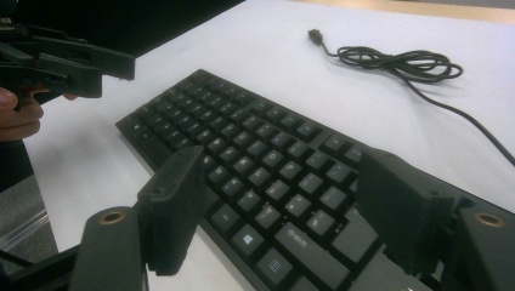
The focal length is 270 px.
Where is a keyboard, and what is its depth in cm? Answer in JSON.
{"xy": [283, 222], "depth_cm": 17.2}
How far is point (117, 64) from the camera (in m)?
0.254
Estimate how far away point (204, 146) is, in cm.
23.9
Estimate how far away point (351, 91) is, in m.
0.280
